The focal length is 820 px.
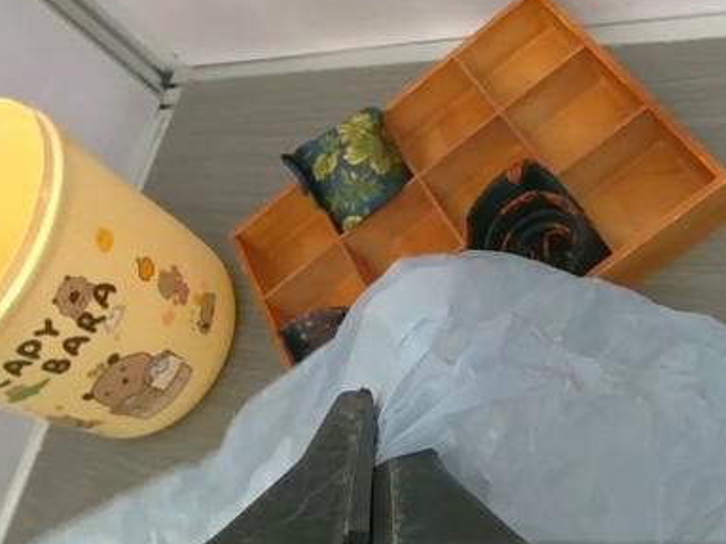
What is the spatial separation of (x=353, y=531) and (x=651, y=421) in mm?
88

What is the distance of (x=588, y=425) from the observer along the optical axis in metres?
0.144

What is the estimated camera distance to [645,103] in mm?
592

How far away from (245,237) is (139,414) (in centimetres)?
18.4

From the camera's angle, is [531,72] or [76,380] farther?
[531,72]

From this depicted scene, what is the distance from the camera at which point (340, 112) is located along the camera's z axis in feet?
2.721

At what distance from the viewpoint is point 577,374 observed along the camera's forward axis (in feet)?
0.492

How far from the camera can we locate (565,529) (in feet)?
0.447

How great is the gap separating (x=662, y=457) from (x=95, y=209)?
0.543 m

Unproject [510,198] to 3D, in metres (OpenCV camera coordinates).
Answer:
(0.108, -0.053, 0.596)

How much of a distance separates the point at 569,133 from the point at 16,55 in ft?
1.970

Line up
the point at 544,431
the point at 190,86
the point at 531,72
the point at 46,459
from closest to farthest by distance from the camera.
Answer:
1. the point at 544,431
2. the point at 531,72
3. the point at 46,459
4. the point at 190,86

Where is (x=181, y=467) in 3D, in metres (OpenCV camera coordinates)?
(-0.164, 0.177, 0.740)

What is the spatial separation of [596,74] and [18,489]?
703 millimetres

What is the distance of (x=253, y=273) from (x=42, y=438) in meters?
0.317

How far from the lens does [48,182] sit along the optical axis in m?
0.597

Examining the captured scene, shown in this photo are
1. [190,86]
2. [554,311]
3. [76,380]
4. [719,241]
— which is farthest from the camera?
[190,86]

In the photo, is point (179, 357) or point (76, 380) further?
point (179, 357)

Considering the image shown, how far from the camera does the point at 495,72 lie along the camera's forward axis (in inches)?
28.37

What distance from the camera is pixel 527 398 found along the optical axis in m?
0.139

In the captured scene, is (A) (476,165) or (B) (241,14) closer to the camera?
(A) (476,165)

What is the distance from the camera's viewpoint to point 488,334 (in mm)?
145

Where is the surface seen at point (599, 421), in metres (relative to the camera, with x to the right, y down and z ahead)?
(0.043, 0.027, 0.145)
